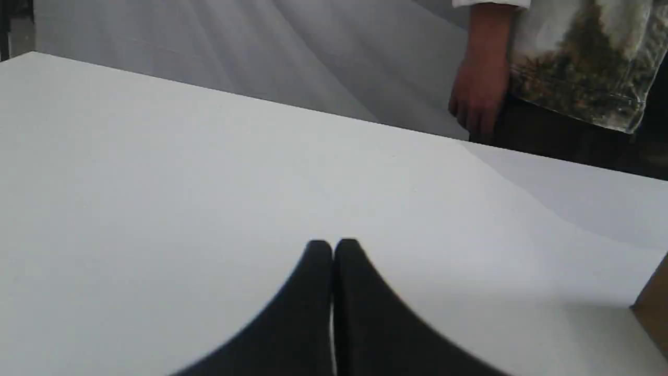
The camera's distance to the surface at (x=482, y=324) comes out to 32 cm.
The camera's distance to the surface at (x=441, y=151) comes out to 53 cm.
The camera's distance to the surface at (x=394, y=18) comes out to 82 cm.
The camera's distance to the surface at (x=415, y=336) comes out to 7 cm.
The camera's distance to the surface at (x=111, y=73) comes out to 56 cm.
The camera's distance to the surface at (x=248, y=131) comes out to 49 cm.
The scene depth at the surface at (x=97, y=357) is 25 cm.
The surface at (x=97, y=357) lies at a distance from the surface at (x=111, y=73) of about 39 cm.
